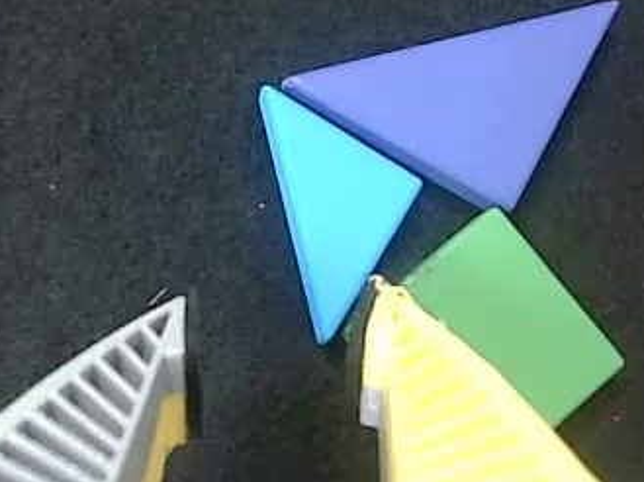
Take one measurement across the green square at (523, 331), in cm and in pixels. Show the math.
Real span ≈ 3.5 cm
Opposite edges: (446, 243), (584, 400)
Span in pixels = √((584 − 446)² + (400 − 243)²) = 209 px
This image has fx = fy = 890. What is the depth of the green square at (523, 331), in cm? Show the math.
Distance = focal length × real span ÷ span in pixels = 890 × 3.5 ÷ 209 = 14.9 cm
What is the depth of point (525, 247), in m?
0.16
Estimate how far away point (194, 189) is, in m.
0.16
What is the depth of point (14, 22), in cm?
17.0
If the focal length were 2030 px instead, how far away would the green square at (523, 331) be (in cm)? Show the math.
Distance = focal length × real span ÷ span in pixels = 2030 × 3.5 ÷ 209 = 34.0 cm
